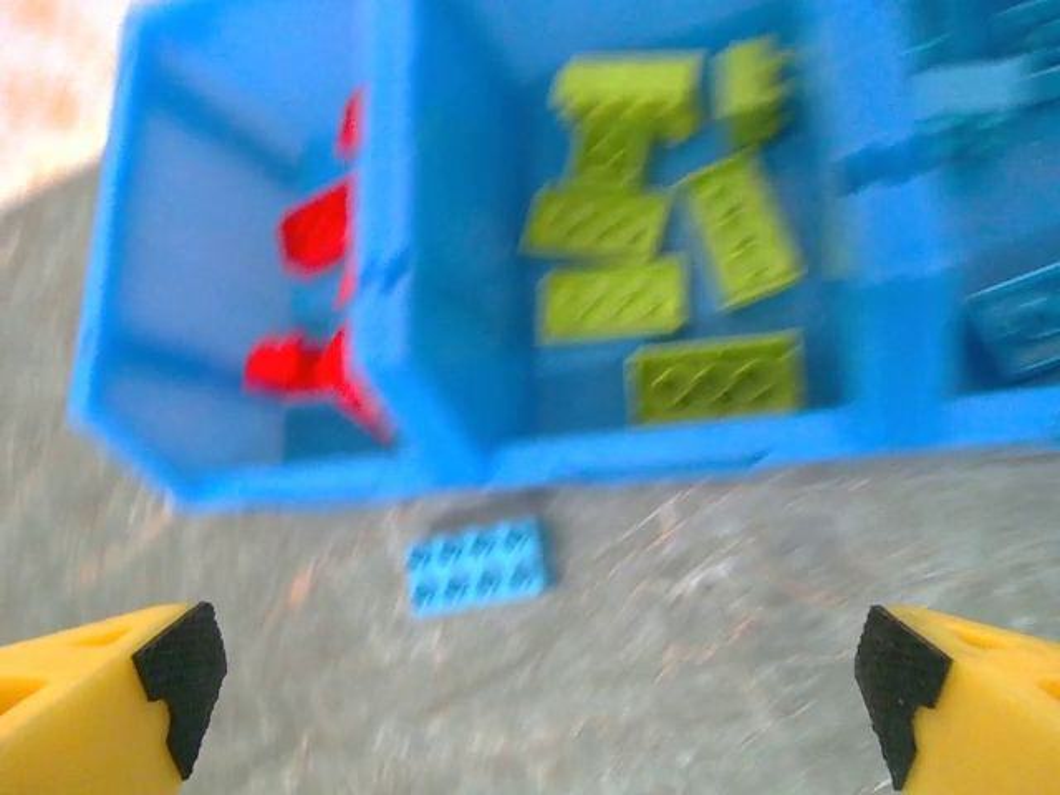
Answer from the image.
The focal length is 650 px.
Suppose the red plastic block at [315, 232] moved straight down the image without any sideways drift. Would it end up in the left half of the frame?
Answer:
Yes
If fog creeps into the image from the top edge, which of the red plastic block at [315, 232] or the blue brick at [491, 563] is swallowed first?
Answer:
The red plastic block
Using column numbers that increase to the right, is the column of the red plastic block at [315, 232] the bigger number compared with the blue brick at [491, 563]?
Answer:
No
